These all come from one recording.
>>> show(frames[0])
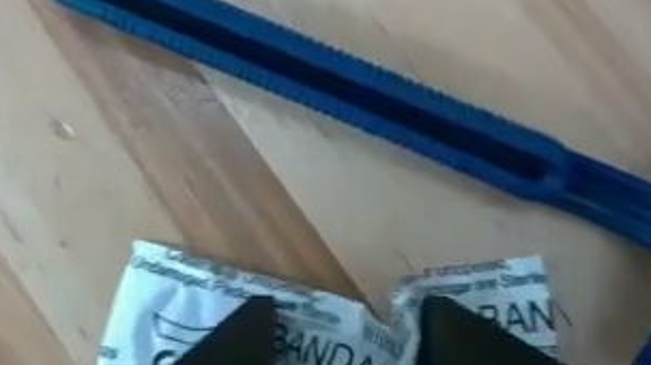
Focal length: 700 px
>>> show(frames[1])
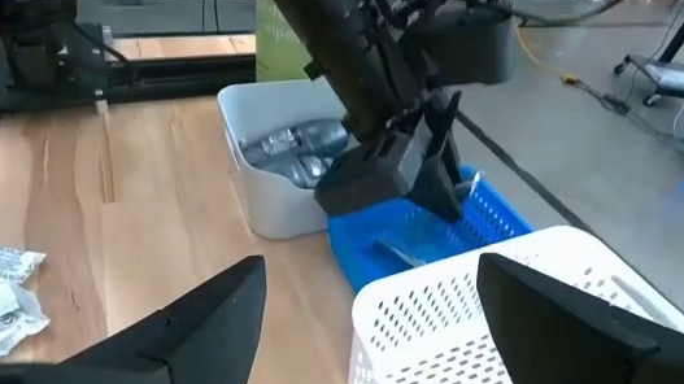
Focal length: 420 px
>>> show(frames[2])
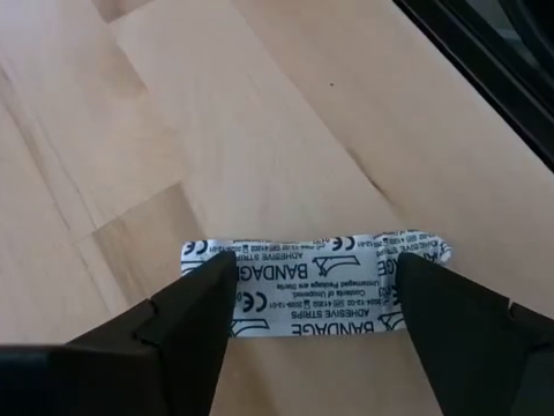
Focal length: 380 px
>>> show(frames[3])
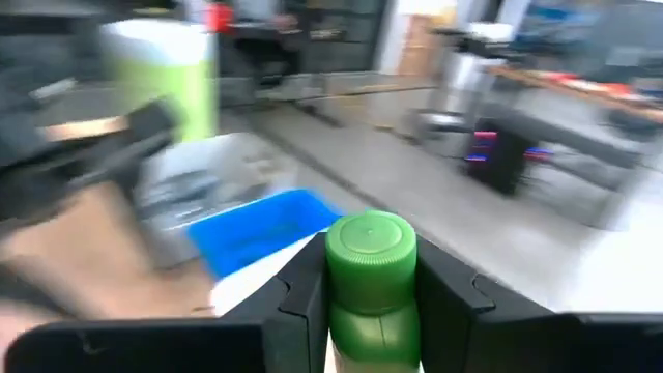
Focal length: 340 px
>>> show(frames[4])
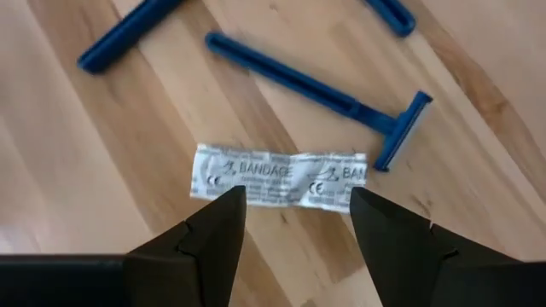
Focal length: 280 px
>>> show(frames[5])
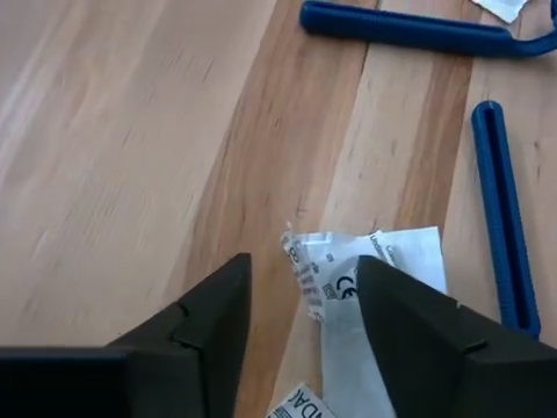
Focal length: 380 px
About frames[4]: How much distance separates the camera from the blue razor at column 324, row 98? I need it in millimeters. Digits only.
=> 138
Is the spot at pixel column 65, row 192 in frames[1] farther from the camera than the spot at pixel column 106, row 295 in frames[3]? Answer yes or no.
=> Yes
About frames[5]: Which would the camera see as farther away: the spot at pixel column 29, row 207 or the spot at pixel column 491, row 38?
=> spot at pixel column 491, row 38
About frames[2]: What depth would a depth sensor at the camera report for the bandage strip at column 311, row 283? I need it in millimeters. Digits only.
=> 90
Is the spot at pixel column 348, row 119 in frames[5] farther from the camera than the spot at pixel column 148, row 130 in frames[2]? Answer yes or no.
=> Yes
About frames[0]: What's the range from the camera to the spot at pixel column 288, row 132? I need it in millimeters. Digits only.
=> 99
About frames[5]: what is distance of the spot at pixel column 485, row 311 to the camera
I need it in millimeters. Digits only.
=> 130
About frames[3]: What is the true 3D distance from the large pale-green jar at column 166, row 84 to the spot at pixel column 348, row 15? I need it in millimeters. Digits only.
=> 4390
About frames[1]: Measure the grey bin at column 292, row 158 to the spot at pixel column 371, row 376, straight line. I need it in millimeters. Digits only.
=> 233
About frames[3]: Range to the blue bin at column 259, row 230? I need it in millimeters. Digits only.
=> 415
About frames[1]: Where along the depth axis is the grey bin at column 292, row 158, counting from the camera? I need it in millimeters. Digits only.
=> 399
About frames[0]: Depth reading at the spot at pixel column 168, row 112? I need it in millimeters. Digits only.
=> 98
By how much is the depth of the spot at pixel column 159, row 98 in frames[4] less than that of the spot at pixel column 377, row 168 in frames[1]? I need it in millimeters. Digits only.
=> 58
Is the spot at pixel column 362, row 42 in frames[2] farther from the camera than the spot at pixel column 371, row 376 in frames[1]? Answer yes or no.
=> No
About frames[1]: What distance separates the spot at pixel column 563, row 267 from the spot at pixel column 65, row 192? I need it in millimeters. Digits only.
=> 423
